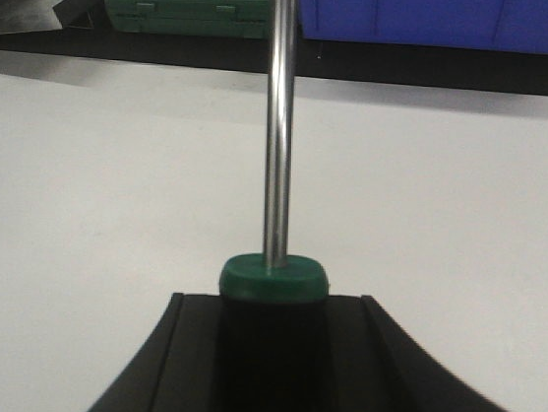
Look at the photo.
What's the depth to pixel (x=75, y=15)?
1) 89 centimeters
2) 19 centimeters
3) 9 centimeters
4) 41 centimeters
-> 1
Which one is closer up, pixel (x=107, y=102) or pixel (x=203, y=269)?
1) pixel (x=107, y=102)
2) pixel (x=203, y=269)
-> 2
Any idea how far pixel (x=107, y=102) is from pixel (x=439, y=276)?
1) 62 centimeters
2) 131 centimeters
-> 1
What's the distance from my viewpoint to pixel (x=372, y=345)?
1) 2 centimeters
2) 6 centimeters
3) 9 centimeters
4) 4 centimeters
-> 3
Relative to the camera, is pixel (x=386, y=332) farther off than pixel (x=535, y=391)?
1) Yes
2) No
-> 2
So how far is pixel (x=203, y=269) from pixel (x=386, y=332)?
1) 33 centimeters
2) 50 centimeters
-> 2
